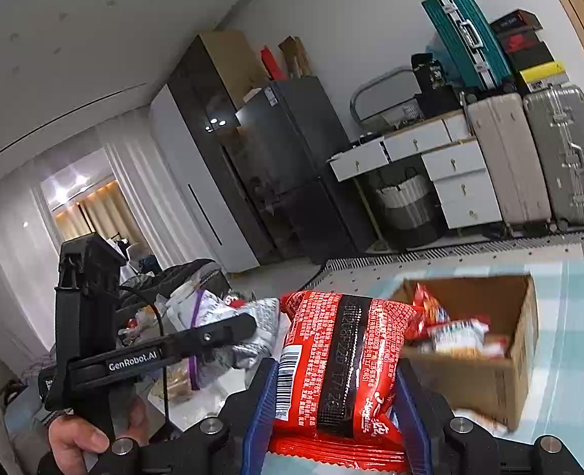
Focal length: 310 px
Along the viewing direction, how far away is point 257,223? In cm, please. About 360.0 centimetres
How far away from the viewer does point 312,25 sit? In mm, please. About 2516 millimetres
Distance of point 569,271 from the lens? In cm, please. About 40.6 centimetres
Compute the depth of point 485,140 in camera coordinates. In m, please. About 1.576 metres
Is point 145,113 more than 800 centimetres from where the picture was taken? No
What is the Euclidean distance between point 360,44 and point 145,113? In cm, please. About 309.4 centimetres
